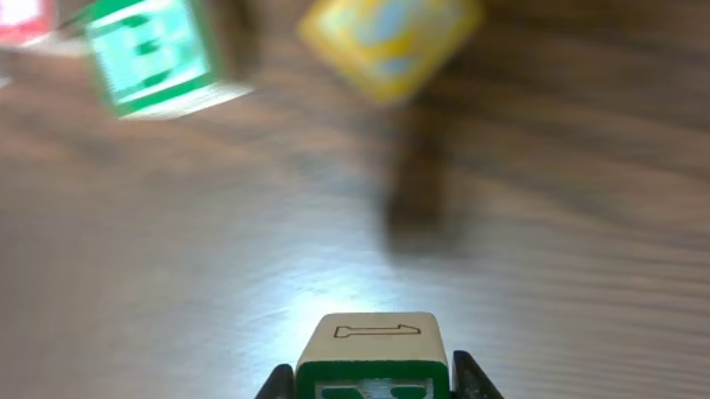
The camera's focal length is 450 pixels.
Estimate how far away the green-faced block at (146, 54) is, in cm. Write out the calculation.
Physical size ~ 3.2 cm
Edge pixels: (99, 70), (211, 33)
Size in pixels = sqrt((211 - 99)**2 + (70 - 33)**2) = 118 px
Distance from the camera = focal length * physical size / size in pixels = 450 * 3.2 / 118 = 12.2 cm
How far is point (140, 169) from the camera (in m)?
0.161
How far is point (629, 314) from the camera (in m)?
0.152
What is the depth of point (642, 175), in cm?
14.1
